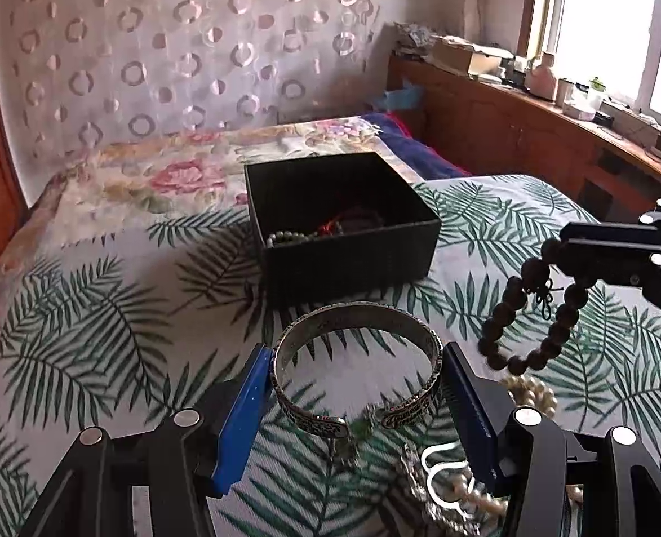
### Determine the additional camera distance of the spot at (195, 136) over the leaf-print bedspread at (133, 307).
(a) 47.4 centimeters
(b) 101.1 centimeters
(b) 101.1 centimeters

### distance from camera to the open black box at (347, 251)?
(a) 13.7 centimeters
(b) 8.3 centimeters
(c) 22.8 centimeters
(c) 22.8 centimeters

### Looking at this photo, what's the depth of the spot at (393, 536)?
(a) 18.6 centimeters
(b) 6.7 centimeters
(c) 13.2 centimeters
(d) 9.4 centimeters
(c) 13.2 centimeters

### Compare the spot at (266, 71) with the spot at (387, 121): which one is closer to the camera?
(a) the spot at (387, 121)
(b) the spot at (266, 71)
(a) the spot at (387, 121)

